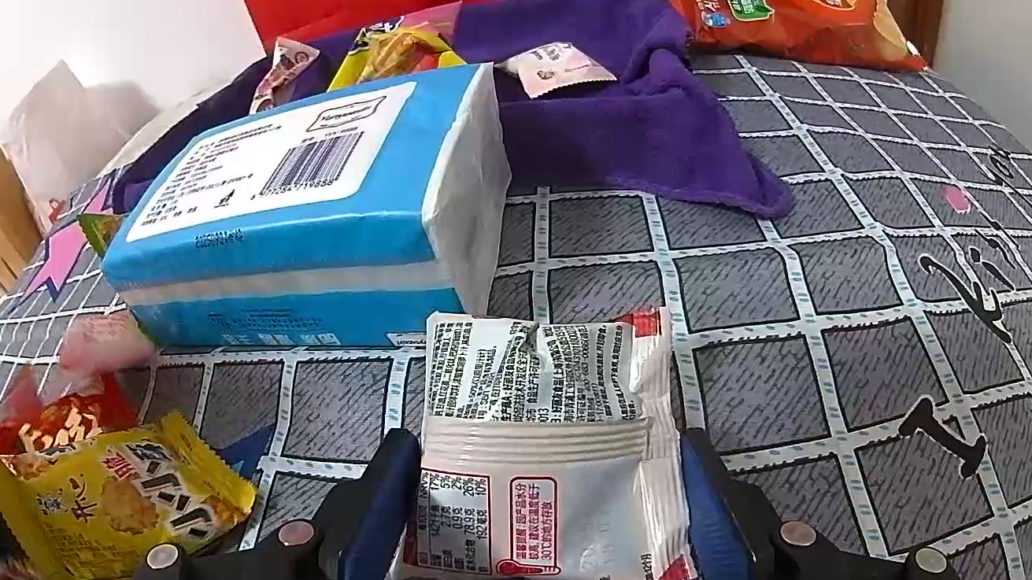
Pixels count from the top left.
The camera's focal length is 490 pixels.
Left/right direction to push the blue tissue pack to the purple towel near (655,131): right.
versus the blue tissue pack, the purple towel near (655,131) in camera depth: farther
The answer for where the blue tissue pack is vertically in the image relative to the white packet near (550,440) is up.
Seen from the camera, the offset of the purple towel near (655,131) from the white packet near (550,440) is 4.1 centimeters to the right, 9.7 centimeters up and 7.3 centimeters forward.
